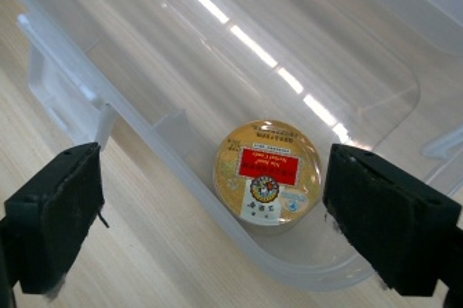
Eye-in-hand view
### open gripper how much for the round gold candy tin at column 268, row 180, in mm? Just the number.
67

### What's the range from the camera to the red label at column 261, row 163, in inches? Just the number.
8

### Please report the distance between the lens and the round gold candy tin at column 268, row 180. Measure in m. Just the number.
0.19

